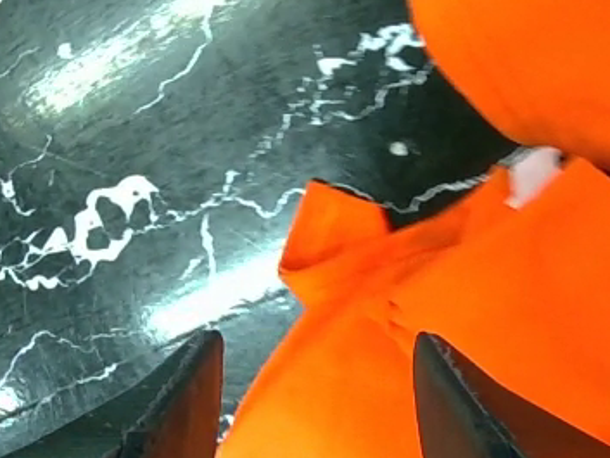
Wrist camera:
Question: Is the separation between the spot at (356, 99) and the camera under 300 millimetres? Answer yes or no.
Answer: Yes.

Question: Is the separation between the spot at (343, 445) and the camera under 280 millimetres? Answer yes or no.
Answer: Yes.

Question: Is the separation between the spot at (95, 341) and the camera under 500 millimetres? Answer yes or no.
Answer: Yes.

Question: Is the separation between the spot at (52, 61) and the camera under 200 millimetres? Answer yes or no.
Answer: No.

Question: Is the separation between the spot at (7, 196) and the camera under 100 millimetres? Answer yes or no.
Answer: No.

Question: Is the separation between the spot at (412, 446) and the camera under 90 millimetres? Answer yes or no.
Answer: No.

